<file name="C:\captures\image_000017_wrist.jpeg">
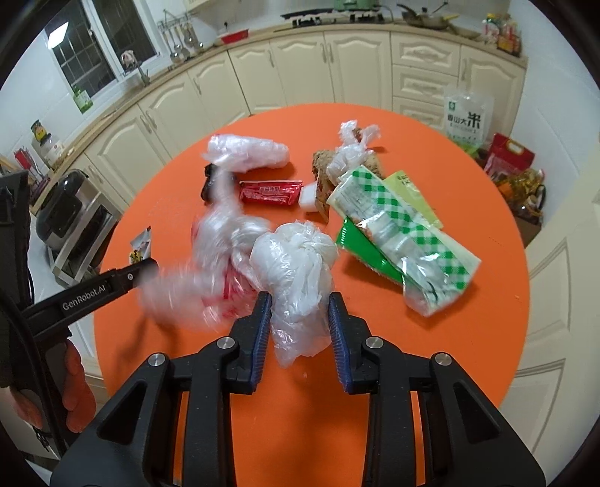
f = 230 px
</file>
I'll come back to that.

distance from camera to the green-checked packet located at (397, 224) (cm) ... 17.7
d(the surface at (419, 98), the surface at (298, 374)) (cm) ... 157.0
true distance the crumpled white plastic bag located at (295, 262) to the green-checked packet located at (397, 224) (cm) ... 10.9
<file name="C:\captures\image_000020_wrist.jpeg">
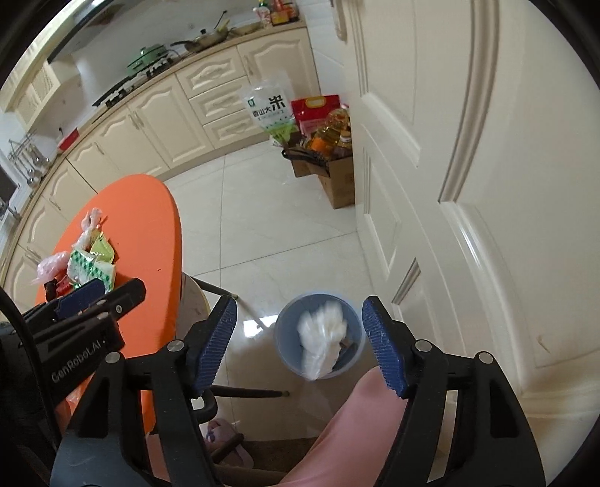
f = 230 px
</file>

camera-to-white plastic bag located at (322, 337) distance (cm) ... 67.0
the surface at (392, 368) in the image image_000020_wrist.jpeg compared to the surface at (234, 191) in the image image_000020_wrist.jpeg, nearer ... surface at (392, 368) in the image image_000020_wrist.jpeg
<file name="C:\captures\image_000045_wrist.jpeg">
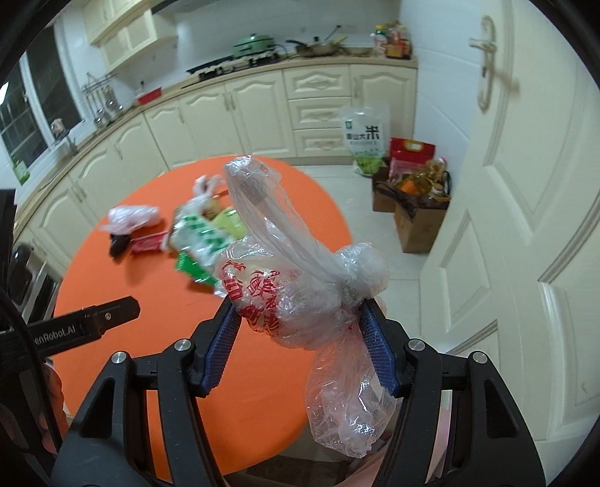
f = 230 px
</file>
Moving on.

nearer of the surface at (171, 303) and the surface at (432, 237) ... surface at (171, 303)
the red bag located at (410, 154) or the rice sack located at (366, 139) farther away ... rice sack
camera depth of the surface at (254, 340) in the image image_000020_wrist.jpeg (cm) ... 88.4
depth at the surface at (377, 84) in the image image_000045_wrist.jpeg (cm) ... 112.1
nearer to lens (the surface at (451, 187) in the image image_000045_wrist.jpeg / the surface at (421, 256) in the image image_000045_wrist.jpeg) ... surface at (451, 187) in the image image_000045_wrist.jpeg
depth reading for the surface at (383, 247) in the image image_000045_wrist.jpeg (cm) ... 114.5
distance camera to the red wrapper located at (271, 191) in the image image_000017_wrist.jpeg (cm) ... 25.7
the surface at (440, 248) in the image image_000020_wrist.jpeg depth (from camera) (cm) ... 26.7
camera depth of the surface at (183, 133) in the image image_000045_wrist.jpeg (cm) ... 159.9
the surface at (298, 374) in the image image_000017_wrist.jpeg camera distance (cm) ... 15.5
